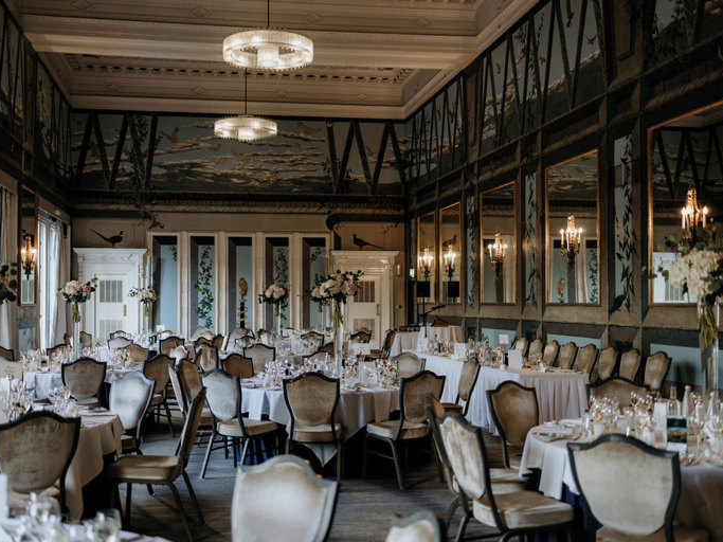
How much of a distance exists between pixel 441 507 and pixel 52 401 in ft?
10.9

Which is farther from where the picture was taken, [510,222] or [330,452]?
[510,222]

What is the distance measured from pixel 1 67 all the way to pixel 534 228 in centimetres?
889

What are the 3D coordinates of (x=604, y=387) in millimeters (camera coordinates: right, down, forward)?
(1948, 936, 5852)

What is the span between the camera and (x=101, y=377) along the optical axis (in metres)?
8.81

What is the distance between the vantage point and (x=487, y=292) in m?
13.9

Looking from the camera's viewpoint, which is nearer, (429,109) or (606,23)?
(606,23)

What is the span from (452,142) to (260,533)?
1360 cm

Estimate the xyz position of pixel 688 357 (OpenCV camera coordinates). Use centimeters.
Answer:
(364, 96, 814)

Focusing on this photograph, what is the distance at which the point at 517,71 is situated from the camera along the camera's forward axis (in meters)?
12.7

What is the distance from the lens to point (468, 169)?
48.8 ft

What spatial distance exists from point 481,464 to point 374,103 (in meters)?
16.0

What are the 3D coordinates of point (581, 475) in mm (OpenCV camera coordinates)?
(1174, 1092, 3902)

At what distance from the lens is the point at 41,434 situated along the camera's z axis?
462 centimetres

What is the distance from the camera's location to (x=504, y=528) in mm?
4259

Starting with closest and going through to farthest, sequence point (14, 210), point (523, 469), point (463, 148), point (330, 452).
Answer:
point (523, 469)
point (330, 452)
point (14, 210)
point (463, 148)

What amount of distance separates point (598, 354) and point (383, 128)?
11328 millimetres

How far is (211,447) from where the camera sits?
752 cm

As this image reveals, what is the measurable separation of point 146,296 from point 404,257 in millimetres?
6813

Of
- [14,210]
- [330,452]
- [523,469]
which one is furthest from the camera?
[14,210]

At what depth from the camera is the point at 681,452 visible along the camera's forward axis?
4282 millimetres

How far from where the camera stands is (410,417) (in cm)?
712

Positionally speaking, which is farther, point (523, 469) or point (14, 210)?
point (14, 210)
